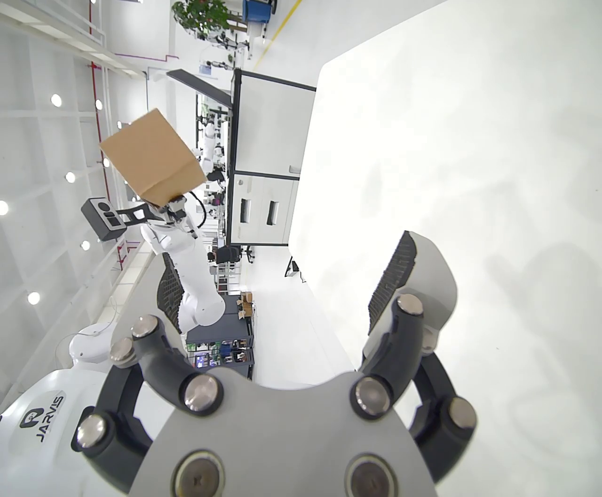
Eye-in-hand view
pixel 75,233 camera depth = 509 cm.
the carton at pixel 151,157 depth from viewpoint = 26 cm.
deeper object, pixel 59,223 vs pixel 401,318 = Pixel 59,223.
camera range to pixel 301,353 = 250 cm.
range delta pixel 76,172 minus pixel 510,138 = 491 cm.
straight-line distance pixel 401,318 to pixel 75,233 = 710 cm.
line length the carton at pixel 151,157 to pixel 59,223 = 657 cm.
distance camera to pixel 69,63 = 458 cm.
